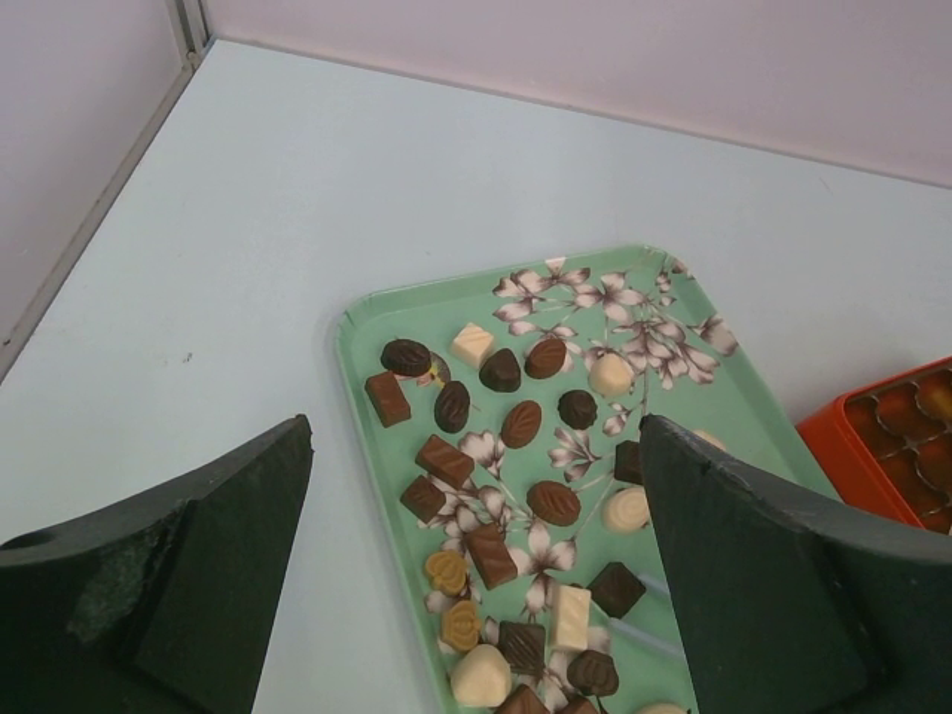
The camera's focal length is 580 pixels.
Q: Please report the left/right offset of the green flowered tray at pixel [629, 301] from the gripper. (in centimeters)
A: 12.9 centimeters to the right or so.
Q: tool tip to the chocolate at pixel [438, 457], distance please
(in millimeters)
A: 234 millimeters, roughly.
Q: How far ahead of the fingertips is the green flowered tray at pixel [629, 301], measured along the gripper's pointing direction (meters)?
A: 0.270 meters more.
